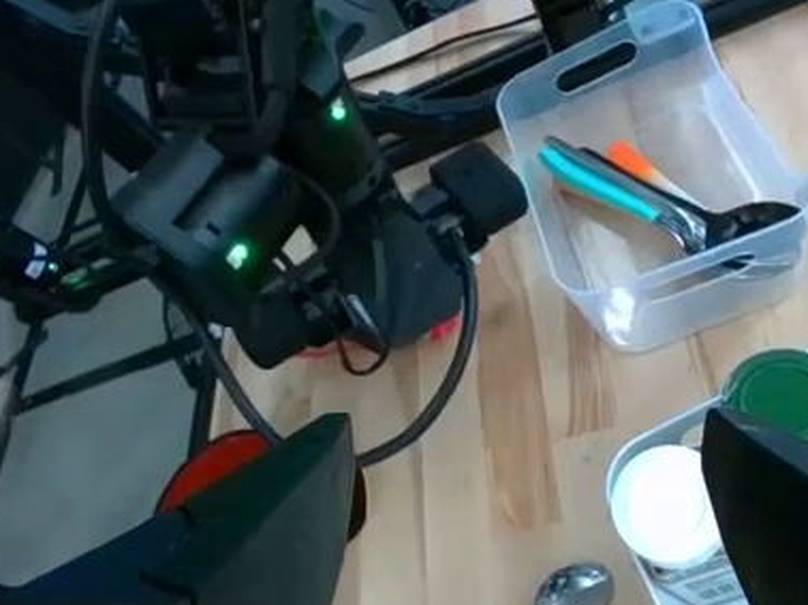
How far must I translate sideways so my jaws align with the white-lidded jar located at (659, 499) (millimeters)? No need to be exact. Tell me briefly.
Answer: Looks like 58 millimetres right.
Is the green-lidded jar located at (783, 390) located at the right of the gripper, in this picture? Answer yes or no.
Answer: yes
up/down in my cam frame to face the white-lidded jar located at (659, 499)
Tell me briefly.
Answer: Down in the wrist-cam view.
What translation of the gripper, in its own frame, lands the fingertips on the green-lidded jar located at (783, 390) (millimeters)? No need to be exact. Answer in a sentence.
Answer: Move the gripper 105 millimetres right, 57 millimetres down and 141 millimetres forward.
